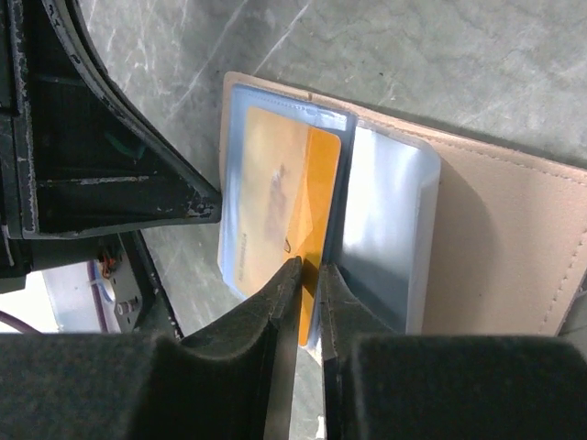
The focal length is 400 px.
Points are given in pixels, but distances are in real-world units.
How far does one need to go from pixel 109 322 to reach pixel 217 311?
263mm

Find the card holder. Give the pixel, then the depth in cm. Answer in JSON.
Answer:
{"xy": [515, 239], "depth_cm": 9.7}

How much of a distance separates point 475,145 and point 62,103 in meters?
0.148

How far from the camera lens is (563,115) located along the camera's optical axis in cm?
8.6

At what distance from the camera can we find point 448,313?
116mm

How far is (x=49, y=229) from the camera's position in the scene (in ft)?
0.546

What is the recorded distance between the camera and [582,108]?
0.272 feet

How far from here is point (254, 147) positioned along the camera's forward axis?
174 mm

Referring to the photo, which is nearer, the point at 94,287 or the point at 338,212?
the point at 338,212

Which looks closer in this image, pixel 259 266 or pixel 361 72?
pixel 361 72

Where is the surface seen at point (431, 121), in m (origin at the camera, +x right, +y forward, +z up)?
(0.040, 0.113, 0.029)

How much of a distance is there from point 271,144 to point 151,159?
57mm

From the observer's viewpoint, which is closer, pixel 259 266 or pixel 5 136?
pixel 5 136

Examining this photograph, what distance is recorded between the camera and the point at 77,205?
173mm

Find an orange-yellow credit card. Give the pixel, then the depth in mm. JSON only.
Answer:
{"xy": [282, 197], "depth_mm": 161}

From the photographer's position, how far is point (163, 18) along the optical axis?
0.239 m

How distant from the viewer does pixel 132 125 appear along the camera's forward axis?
0.552 feet

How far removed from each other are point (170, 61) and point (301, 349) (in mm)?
181

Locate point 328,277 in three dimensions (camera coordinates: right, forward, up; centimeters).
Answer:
(1.1, 12.1, -1.7)
